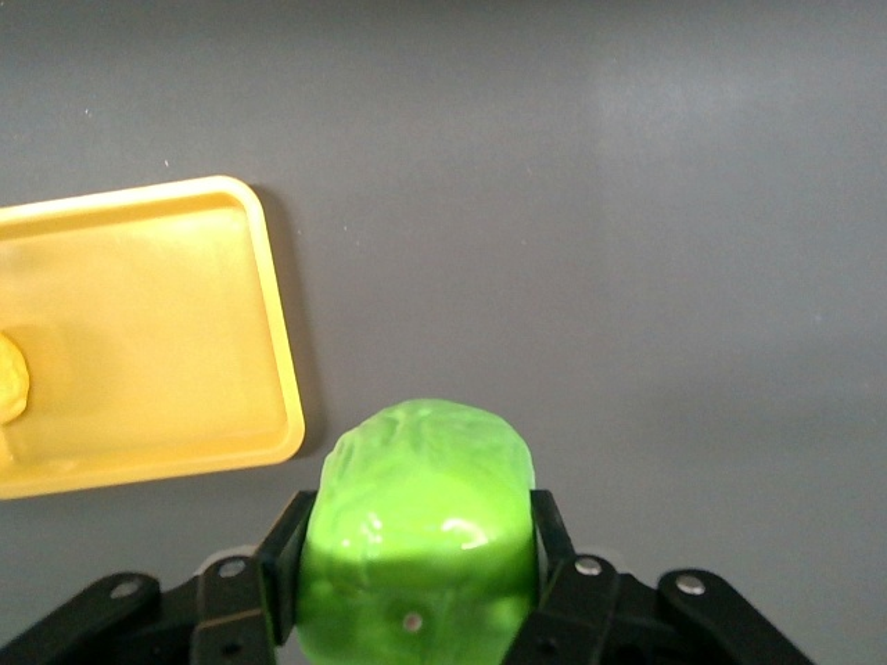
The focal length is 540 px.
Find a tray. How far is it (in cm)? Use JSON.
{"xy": [137, 333], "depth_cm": 50.8}
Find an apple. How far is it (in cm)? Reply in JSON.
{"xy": [423, 532], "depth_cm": 12.7}
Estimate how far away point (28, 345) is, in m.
0.509
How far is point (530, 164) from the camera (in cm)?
48.7
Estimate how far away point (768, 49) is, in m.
0.473
